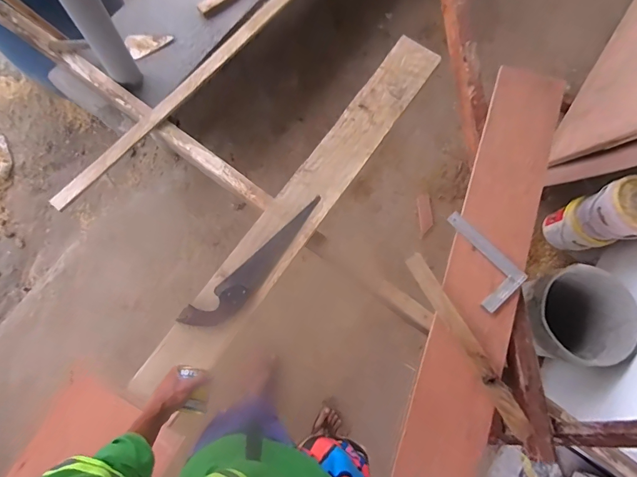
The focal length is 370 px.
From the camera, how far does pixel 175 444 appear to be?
866 mm

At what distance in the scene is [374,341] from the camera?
1452mm

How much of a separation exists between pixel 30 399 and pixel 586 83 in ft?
8.93

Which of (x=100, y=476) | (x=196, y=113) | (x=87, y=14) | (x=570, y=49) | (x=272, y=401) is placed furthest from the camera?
(x=570, y=49)

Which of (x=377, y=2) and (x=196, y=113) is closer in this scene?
(x=196, y=113)

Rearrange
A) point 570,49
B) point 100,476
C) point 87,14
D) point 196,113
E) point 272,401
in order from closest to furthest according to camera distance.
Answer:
point 100,476, point 87,14, point 272,401, point 196,113, point 570,49

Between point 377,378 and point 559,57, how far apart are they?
5.262ft

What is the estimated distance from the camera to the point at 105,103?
1.12m

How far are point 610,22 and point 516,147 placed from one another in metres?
1.40

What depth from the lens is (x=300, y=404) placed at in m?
1.40

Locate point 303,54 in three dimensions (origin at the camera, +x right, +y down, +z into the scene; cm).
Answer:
(-7.3, -83.6, 169.1)

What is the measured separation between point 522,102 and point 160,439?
1.36 m

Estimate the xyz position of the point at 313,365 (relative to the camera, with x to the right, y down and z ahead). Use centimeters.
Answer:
(-2.4, 49.7, 146.0)

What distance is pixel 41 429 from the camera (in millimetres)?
1366

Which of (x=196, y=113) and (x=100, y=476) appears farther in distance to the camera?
(x=196, y=113)

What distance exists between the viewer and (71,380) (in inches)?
56.37

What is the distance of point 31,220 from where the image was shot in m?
1.51

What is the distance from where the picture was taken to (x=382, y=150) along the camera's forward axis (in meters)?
1.69

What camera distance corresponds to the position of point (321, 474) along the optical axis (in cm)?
64.7

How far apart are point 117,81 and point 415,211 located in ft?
4.01

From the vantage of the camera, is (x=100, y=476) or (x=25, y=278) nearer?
(x=100, y=476)

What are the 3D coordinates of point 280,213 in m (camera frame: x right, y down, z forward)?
(-0.110, -0.071, 1.040)

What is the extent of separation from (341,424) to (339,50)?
5.179ft
